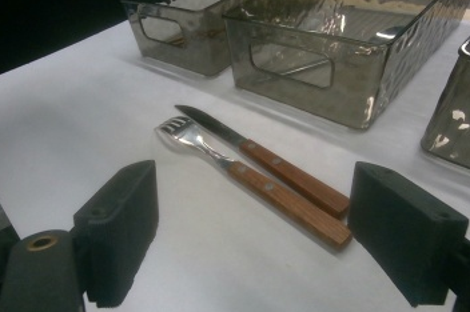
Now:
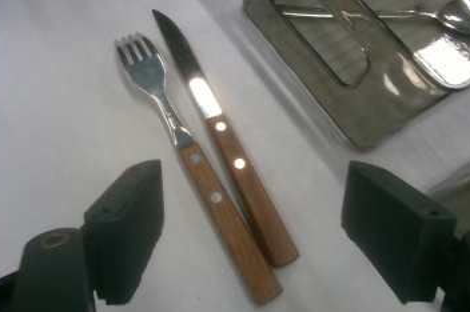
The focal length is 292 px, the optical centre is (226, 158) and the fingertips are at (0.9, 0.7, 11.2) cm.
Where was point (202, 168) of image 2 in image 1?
[250, 173]
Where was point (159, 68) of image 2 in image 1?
[194, 126]
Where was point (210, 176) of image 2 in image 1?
[258, 175]
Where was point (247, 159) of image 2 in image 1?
[280, 157]
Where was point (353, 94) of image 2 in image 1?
[335, 92]
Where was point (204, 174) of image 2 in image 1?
[253, 175]
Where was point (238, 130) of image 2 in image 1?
[264, 146]
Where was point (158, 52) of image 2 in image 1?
[189, 119]
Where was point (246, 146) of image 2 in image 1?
[275, 152]
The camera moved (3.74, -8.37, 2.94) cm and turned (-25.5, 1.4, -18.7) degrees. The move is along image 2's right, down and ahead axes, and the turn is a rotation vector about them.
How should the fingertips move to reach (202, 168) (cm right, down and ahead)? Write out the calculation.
Match in image 1: (250, 173)
Lens distortion: small
Without the rotation = (250, 173) rotated by (25.5, -1.4, 18.7) degrees = (260, 46)
Disparity in y = 46 − 168 = -122 px
Pixels from centre = 46 − 158 = -112 px
Depth = (focal length × move down − pixels from centre × move ahead) / disparity = (292 × (-8.37) − (-112) × 2.94) / (-122) = (-2444.04 − (-329.28)) / (-122) = -2114.76 / (-122) = 17.3 cm
Right of the camera = (x − centre x) × depth / focal length = (202 − 226) × 17.3 / 292 = -1.4 cm
Down from the camera = (y − centre y) × depth / focal length = (168 − 158) × 17.3 / 292 = 0.6 cm
Offset = (right, down, depth) − fingertips = (-1.4, 0.6, 17.3) − (0.9, 0.7, 11.2) = (-2.3, -0.1, 6.1) cm
Would closing now pinch that exact spot? no
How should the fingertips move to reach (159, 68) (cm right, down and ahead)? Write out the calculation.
Match in image 1: (194, 126)
Lens distortion: small
Without the rotation = (194, 126) rotated by (25.5, -1.4, 18.7) degrees = (219, -33)
Disparity in y = -33 − 68 = -101 px
Pixels from centre = -33 − 158 = -191 px
Depth = (focal length × move down − pixels from centre × move ahead) / disparity = (292 × (-8.37) − (-191) × 2.94) / (-101) = (-2444.04 − (-561.54)) / (-101) = -1882.5 / (-101) = 18.6 cm
Right of the camera = (x − centre x) × depth / focal length = (159 − 226) × 18.6 / 292 = -4.3 cm
Down from the camera = (y − centre y) × depth / focal length = (68 − 158) × 18.6 / 292 = -5.7 cm
Offset = (right, down, depth) − fingertips = (-4.3, -5.7, 18.6) − (0.9, 0.7, 11.2) = (-5.2, -6.4, 7.4) cm
Would closing now pinch that exact spot? no
